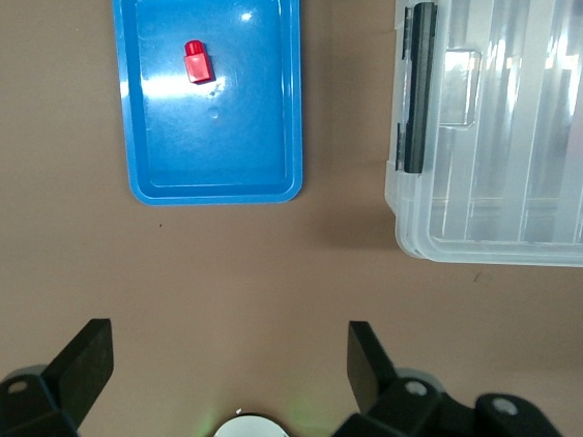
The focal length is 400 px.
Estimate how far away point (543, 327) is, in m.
0.661
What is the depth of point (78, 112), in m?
0.626
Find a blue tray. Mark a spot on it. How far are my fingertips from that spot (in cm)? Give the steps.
Where the fingertips would meet: at (229, 344), depth ≈ 16.4 cm
Blue tray: at (217, 141), depth ≈ 62.5 cm
Forward = object depth - fingertip depth = 62.5 - 16.4 = 46.1 cm
Right of the fingertips ≈ -4.7 cm
Down from the fingertips ≈ -14.2 cm
Distance = sqrt(forward^2 + right^2 + down^2) = sqrt(46.1^2 + (-4.7)^2 + (-14.2)^2) = 48.5 cm
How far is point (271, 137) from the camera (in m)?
0.619
